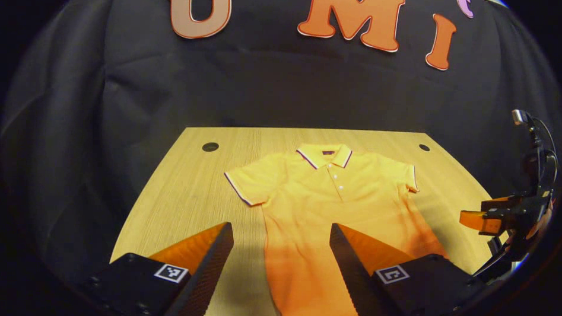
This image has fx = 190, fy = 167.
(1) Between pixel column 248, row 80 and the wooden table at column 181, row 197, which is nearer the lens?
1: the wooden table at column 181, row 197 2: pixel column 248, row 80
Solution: 1: the wooden table at column 181, row 197
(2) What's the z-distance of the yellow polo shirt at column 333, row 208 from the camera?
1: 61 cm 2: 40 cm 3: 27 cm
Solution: 2: 40 cm
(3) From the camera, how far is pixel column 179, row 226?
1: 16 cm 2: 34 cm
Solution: 2: 34 cm
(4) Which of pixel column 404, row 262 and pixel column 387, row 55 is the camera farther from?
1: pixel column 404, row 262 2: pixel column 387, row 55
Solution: 2: pixel column 387, row 55
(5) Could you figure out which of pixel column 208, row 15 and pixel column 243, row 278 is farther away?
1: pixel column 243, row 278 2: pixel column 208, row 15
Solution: 2: pixel column 208, row 15
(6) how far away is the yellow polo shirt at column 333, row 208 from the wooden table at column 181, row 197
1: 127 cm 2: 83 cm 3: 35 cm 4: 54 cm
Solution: 3: 35 cm
